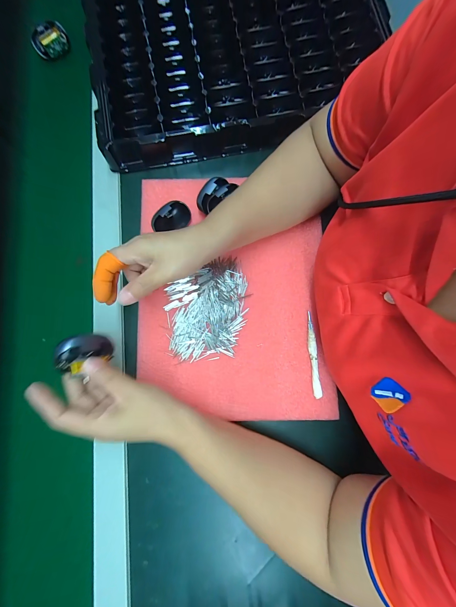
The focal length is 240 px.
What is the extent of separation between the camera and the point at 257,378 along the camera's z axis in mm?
316

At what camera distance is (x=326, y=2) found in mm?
381

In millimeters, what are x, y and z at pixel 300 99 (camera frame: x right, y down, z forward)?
(108, -305, 358)

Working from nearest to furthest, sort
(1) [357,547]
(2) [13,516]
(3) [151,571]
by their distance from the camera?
1. (1) [357,547]
2. (3) [151,571]
3. (2) [13,516]

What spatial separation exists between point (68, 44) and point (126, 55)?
11.3 cm

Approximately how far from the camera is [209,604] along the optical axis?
0.291 meters

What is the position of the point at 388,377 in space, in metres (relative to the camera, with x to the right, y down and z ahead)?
(0.132, 0.061, 0.198)

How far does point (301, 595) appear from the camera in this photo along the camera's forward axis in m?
0.287

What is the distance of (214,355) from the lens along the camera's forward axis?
1.049 feet

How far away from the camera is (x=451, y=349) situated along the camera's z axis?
0.499ft

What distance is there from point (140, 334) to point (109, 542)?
1.026 feet

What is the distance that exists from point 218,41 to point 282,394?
1.888ft

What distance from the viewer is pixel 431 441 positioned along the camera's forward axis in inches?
6.41

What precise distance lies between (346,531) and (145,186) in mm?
482

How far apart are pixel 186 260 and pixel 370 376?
0.680 feet

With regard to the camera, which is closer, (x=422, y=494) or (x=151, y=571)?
(x=422, y=494)

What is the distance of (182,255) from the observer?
253mm

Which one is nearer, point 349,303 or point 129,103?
point 349,303

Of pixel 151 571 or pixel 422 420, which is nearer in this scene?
pixel 422 420

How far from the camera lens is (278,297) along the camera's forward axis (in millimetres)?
333

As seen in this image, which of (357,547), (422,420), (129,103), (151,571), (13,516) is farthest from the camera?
(13,516)

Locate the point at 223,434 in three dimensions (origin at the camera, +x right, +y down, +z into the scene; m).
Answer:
(-0.005, 0.148, 0.269)

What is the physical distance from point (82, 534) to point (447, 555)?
2.187 feet
